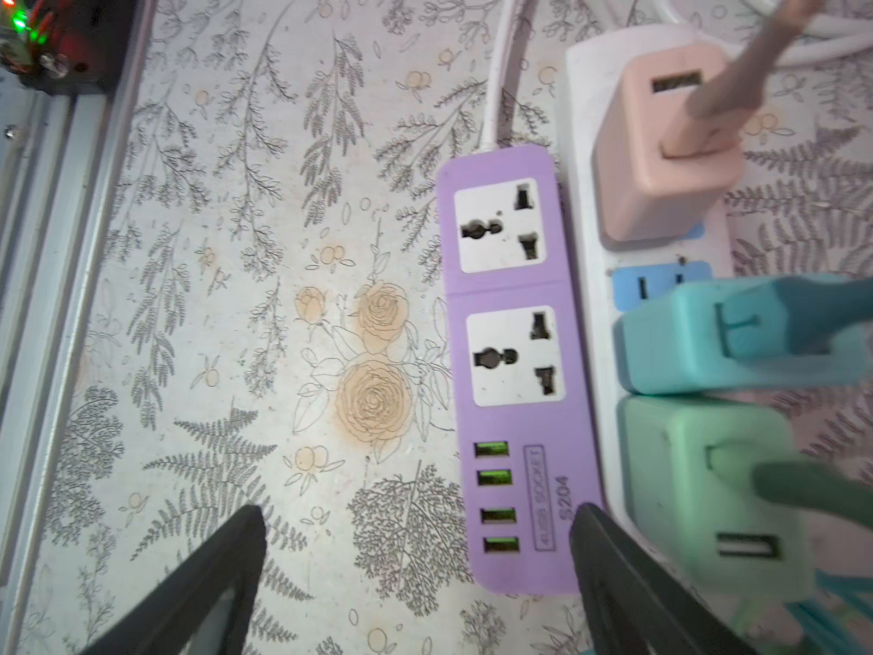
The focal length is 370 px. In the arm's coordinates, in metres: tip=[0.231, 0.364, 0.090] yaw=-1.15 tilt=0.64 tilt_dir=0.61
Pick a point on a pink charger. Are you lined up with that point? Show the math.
Pink charger: at (659, 164)
Spot straight below the gripper: (436, 463)
Gap right in the picture ~ 0.068 m
Gap up in the picture ~ 0.090 m
Picture right, in the arm's axes = (cos(yaw), sin(yaw)) = (cos(-1.15), sin(-1.15)) = (0.408, -0.913)
Picture up, in the arm's axes = (-sin(yaw), cos(yaw)) = (0.913, 0.408)
Move = gap right * picture right + gap up * picture up = 0.068 * (0.408, -0.913) + 0.090 * (0.913, 0.408) = (0.110, -0.025) m
New position = tip + move = (0.231, 0.364) + (0.110, -0.025) = (0.341, 0.339) m
Distance to move = sqrt(0.110**2 + (-0.025)**2) = 0.113 m
Lined up (within 0.02 m)? 0.113 >= 0.02, so no
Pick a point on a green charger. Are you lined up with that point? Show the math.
Green charger: at (705, 487)
Spot straight below the gripper: (436, 463)
Gap right in the picture ~ 0.072 m
Gap up in the picture ~ 0.011 m, after correcting for the viewing angle (in raw pixels, the point is below the landing spot)
Picture right, in the arm's axes = (cos(yaw), sin(yaw)) = (cos(-1.15), sin(-1.15)) = (0.408, -0.913)
Picture up, in the arm's axes = (-sin(yaw), cos(yaw)) = (0.913, 0.408)
Move = gap right * picture right + gap up * picture up = 0.072 * (0.408, -0.913) + 0.011 * (0.913, 0.408) = (0.039, -0.061) m
New position = tip + move = (0.231, 0.364) + (0.039, -0.061) = (0.270, 0.303) m
Distance to move = sqrt(0.039**2 + (-0.061)**2) = 0.072 m
Lined up (within 0.02 m)? 0.072 >= 0.02, so no
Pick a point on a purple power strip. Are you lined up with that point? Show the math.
Purple power strip: at (512, 340)
Spot straight below the gripper: (436, 463)
Gap right in the picture ~ 0.032 m
Gap up in the picture ~ 0.050 m
Picture right, in the arm's axes = (cos(yaw), sin(yaw)) = (cos(-1.15), sin(-1.15)) = (0.408, -0.913)
Picture up, in the arm's axes = (-sin(yaw), cos(yaw)) = (0.913, 0.408)
Move = gap right * picture right + gap up * picture up = 0.032 * (0.408, -0.913) + 0.050 * (0.913, 0.408) = (0.059, -0.009) m
New position = tip + move = (0.231, 0.364) + (0.059, -0.009) = (0.290, 0.355) m
Distance to move = sqrt(0.059**2 + (-0.009)**2) = 0.060 m
Lined up (within 0.02 m)? 0.060 >= 0.02, so no
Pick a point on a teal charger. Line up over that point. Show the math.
Teal charger: at (721, 340)
Spot straight below the gripper: (436, 463)
Gap right in the picture ~ 0.077 m
Gap up in the picture ~ 0.044 m
Picture right, in the arm's axes = (cos(yaw), sin(yaw)) = (cos(-1.15), sin(-1.15)) = (0.408, -0.913)
Picture up, in the arm's axes = (-sin(yaw), cos(yaw)) = (0.913, 0.408)
Move = gap right * picture right + gap up * picture up = 0.077 * (0.408, -0.913) + 0.044 * (0.913, 0.408) = (0.072, -0.052) m
New position = tip + move = (0.231, 0.364) + (0.072, -0.052) = (0.303, 0.312) m
Distance to move = sqrt(0.072**2 + (-0.052)**2) = 0.089 m
Lined up before the move (within 0.02 m)? 0.089 >= 0.02, so no
